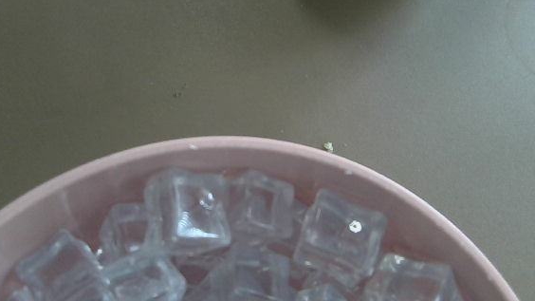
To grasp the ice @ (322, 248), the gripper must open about 3.0 cm.
